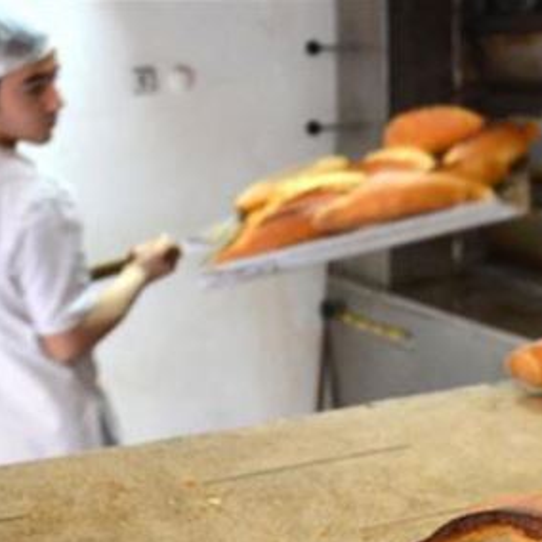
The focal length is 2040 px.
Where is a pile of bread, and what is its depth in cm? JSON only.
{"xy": [380, 182], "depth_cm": 337.6}
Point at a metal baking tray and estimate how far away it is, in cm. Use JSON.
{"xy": [367, 239], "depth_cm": 334.7}
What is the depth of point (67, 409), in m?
3.41
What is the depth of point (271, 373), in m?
4.45
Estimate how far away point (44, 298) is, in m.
3.25
